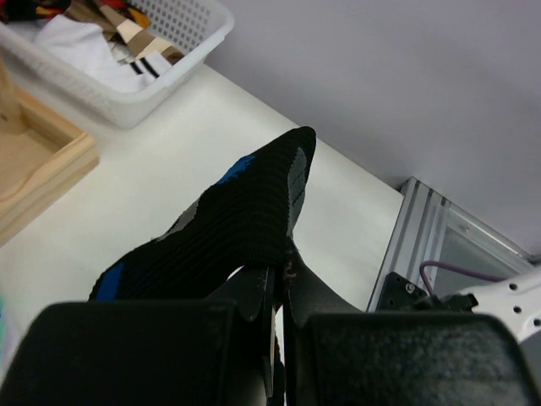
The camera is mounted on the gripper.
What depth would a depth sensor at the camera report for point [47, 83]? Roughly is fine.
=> Point [47, 83] sits 18 inches from the camera.
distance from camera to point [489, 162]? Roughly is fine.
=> Point [489, 162] has a depth from the camera of 21 inches.
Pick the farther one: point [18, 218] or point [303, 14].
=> Between point [303, 14] and point [18, 218], the one that lies farther from the camera is point [303, 14].
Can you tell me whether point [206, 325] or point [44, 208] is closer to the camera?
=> In the depth comparison of point [206, 325] and point [44, 208], the closer one is point [206, 325].
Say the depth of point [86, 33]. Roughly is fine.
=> Relative to the camera, point [86, 33] sits at a depth of 18 inches.
